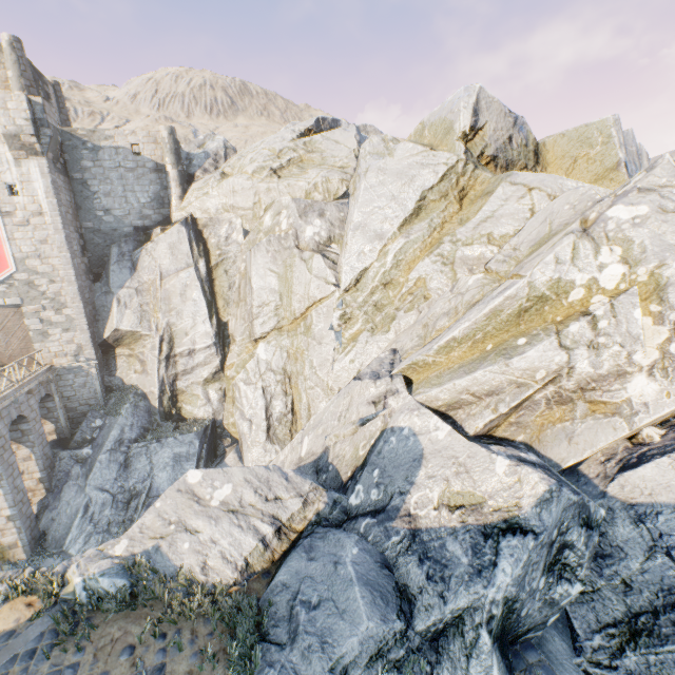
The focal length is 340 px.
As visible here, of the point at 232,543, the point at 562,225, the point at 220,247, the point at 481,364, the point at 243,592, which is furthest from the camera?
the point at 220,247

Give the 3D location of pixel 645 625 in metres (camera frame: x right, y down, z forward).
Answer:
(4.34, 4.06, 4.75)

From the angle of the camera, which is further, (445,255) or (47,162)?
(47,162)

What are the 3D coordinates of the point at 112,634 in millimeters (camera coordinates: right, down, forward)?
(-3719, 4904, 5574)

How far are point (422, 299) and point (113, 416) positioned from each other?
19.8 meters

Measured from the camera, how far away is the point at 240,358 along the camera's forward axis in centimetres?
1942

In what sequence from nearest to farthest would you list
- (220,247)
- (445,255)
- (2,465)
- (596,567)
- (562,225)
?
1. (596,567)
2. (562,225)
3. (445,255)
4. (2,465)
5. (220,247)

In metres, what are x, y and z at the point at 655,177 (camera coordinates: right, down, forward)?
(7.15, -3.60, 7.59)

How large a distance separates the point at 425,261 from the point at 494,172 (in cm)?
607

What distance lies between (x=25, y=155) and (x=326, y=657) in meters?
26.1

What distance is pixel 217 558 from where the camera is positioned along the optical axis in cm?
661

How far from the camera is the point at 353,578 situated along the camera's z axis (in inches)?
211

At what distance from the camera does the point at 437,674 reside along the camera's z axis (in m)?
4.51

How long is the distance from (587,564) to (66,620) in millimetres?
8474

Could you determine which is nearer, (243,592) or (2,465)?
(243,592)

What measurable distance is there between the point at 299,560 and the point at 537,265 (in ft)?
26.2

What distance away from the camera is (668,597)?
15.6 feet

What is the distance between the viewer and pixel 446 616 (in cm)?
462

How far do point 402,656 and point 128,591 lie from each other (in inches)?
198

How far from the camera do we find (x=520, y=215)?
12.2 metres

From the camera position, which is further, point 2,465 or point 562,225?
point 2,465

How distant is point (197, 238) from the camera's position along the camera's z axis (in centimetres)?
2238

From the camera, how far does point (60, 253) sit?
65.3 ft
